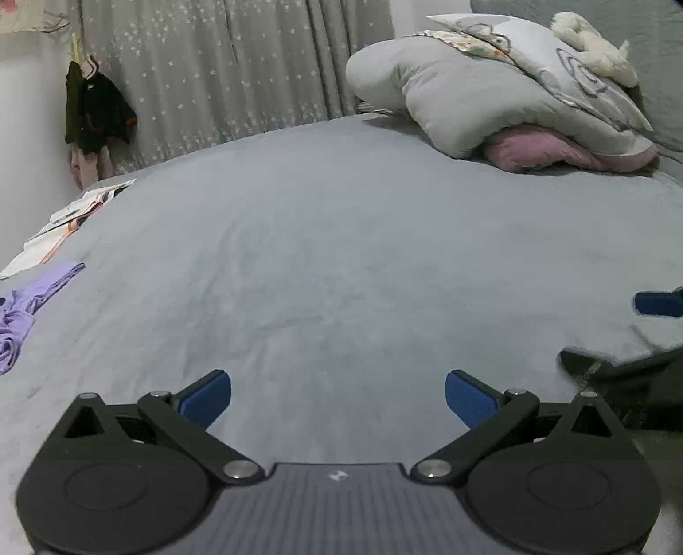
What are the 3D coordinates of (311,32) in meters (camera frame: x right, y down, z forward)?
(-0.203, -1.747, 1.854)

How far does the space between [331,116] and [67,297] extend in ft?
7.39

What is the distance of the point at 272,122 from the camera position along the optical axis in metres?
2.17

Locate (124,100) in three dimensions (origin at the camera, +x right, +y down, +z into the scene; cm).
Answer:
(-163.7, -137.3, 182.8)

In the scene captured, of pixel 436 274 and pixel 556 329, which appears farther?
pixel 436 274

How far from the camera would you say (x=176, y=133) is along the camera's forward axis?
2075 mm

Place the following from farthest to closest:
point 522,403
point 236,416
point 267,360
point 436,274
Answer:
point 436,274, point 267,360, point 236,416, point 522,403

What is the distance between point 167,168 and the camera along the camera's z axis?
1.14m

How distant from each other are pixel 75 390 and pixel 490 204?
541mm

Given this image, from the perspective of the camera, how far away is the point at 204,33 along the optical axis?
66.70 inches

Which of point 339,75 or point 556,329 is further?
point 339,75

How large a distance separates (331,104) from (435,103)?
5.997 ft

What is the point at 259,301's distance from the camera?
0.985 ft

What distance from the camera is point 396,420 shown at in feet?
0.59

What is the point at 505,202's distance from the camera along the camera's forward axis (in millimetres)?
417

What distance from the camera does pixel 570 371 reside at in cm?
17.1

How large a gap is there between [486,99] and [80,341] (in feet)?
2.44

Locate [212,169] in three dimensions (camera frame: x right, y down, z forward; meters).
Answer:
(-0.378, -0.322, 0.880)

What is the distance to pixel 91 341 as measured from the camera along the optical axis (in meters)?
0.28

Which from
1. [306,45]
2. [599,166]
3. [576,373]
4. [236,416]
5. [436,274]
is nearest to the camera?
[576,373]

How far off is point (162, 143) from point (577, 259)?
2.63 meters

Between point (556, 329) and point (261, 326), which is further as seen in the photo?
point (261, 326)

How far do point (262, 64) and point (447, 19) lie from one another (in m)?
1.65
